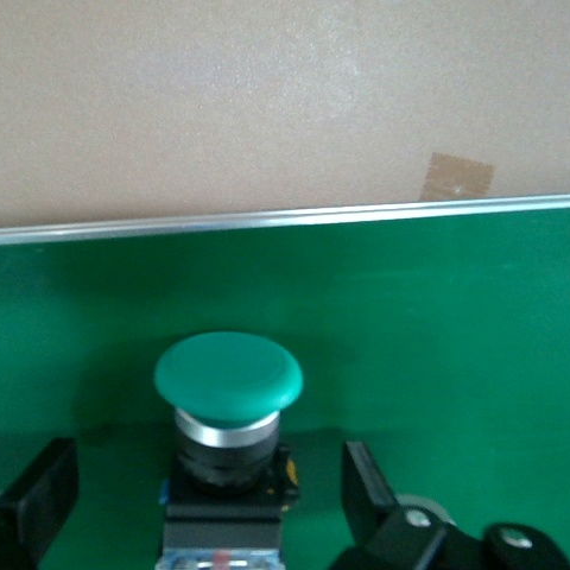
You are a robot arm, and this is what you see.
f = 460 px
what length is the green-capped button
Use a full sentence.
In the real world, the longest dimension of the green-capped button is about 41 mm.
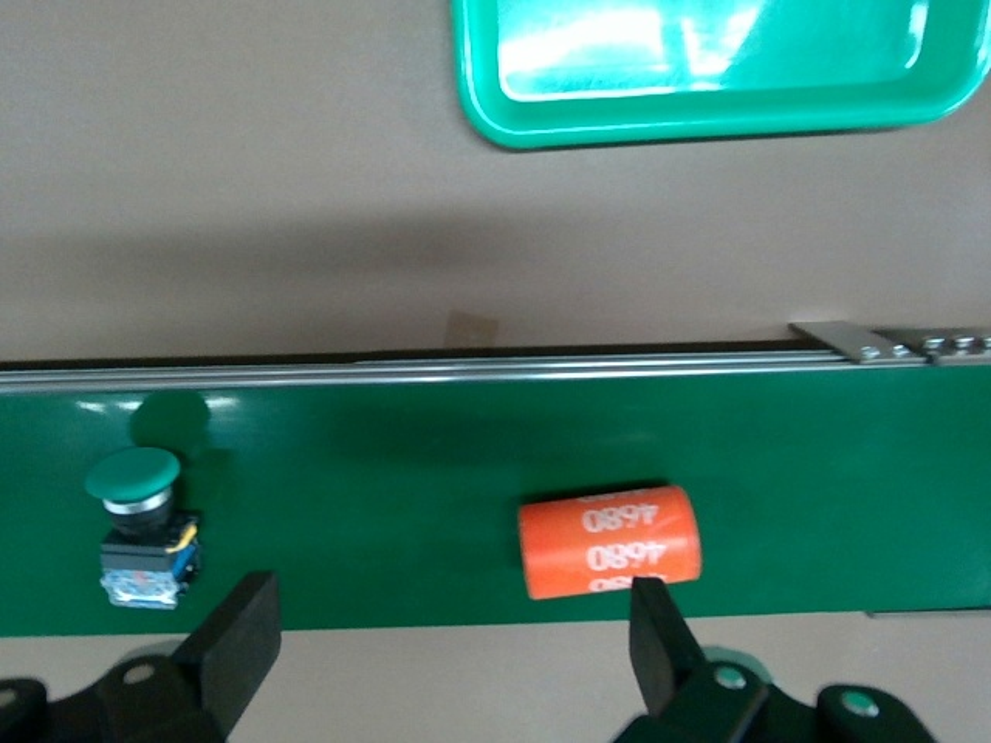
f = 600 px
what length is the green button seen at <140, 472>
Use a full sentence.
In the real world, the longest dimension of the green button seen at <140, 472> is about 41 mm.
